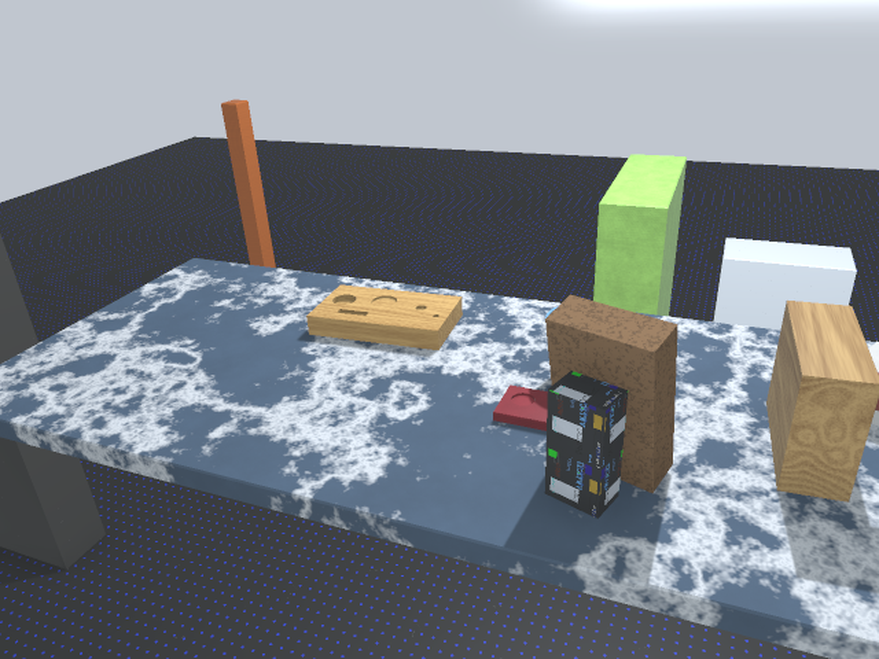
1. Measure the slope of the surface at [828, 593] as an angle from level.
0°
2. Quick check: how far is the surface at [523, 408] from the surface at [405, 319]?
24.9 centimetres
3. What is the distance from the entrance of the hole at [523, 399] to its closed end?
0.3 centimetres
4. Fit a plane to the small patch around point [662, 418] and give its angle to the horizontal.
90°
